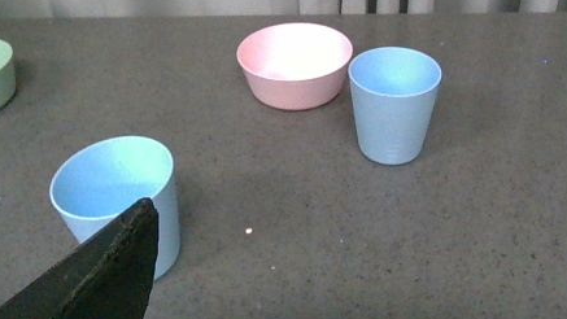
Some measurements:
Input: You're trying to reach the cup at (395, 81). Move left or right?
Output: For the cup at (395, 81), it's right.
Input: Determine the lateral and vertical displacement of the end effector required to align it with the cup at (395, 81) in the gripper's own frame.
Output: Shift 5.2 cm right and 15.3 cm down.
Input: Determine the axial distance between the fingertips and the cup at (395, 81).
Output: About 33.3 cm, forward only.
